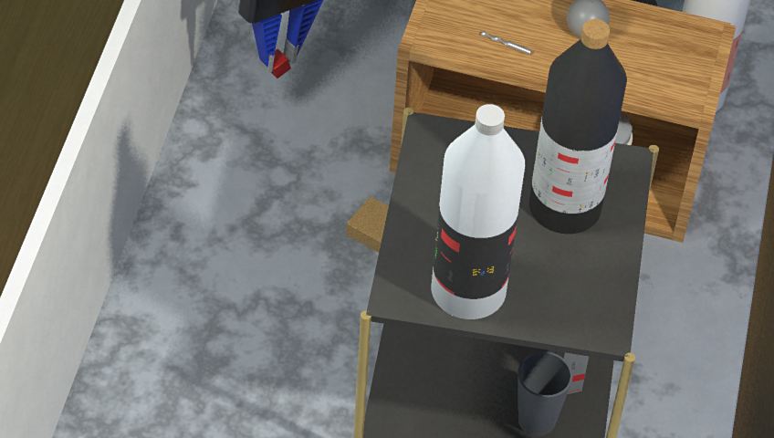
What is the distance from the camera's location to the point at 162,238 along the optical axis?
2.936 metres

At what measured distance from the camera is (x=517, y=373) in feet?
9.222

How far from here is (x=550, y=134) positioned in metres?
2.455

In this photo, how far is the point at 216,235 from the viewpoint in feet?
9.654

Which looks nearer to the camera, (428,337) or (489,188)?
(489,188)

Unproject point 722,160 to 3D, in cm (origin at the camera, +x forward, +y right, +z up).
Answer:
(306.5, 47.7, 8.4)

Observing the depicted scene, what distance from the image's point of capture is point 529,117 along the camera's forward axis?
307.8cm

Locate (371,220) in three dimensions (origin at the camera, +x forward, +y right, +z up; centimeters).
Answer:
(293.7, -2.1, -0.2)

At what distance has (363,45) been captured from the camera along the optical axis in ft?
10.402

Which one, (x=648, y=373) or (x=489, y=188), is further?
(x=648, y=373)

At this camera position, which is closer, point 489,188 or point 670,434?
point 489,188

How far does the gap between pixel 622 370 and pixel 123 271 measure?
2.491 feet

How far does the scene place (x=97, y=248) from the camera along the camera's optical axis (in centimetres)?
277.0

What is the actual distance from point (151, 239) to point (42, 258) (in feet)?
1.419

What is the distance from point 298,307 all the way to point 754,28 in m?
0.856

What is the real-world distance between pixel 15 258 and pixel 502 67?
1.516 metres

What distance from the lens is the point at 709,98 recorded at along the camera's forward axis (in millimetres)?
2797
